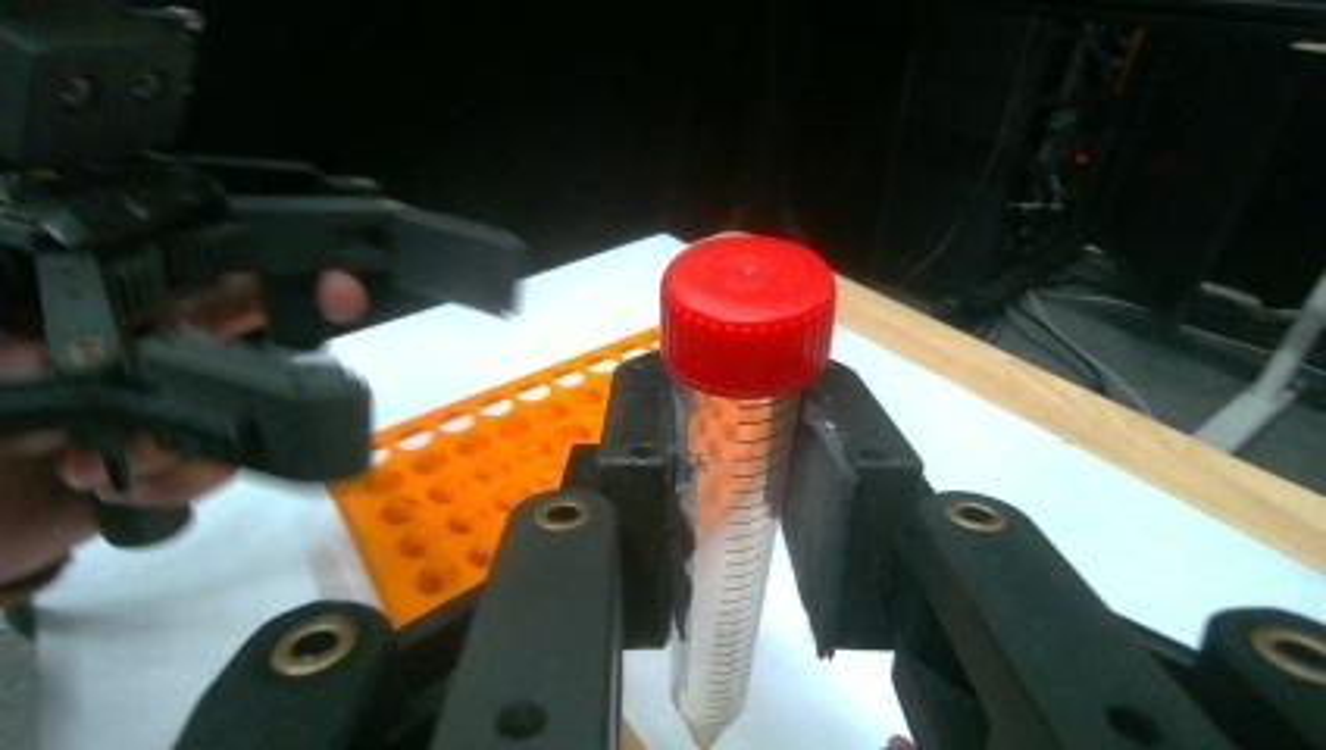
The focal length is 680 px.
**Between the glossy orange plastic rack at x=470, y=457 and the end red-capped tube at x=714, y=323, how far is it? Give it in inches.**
Roughly 11.1 inches in a straight line.

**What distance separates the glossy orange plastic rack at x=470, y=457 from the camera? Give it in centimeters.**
The glossy orange plastic rack at x=470, y=457 sits about 33.2 centimeters away.

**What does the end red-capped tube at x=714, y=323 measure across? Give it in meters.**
About 0.020 meters.

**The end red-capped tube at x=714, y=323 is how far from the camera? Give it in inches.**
I'd say 2.9 inches.

